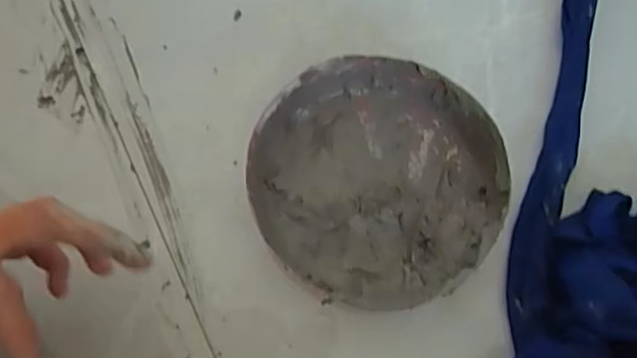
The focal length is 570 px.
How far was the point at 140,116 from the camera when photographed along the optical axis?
1.415ft

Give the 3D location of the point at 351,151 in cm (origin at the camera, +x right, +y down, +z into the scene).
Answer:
(2.4, -2.0, 42.1)

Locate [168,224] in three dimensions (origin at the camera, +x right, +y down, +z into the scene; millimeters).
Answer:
(-107, 33, 411)

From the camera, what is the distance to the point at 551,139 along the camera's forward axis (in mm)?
429

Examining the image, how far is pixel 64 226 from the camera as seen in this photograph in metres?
0.289

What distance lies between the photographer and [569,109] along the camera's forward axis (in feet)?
1.422

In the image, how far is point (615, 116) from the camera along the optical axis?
43.2cm

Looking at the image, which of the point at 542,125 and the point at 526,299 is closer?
the point at 526,299

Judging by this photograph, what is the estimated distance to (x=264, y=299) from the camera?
0.399 meters

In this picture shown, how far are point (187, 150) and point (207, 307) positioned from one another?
0.376ft

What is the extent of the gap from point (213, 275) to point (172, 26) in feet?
0.650

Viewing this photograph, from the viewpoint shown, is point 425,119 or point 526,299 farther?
point 425,119

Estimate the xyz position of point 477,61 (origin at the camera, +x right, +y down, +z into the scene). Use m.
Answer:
(0.125, -0.092, 0.452)

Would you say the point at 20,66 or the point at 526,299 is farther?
the point at 20,66

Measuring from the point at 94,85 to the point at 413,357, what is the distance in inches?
12.16

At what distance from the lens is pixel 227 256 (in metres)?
0.408

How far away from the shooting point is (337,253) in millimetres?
399

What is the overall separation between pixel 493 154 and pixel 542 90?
7.9cm

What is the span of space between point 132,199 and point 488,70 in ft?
0.943

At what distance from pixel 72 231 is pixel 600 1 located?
413 millimetres

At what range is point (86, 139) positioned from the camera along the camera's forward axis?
428 mm
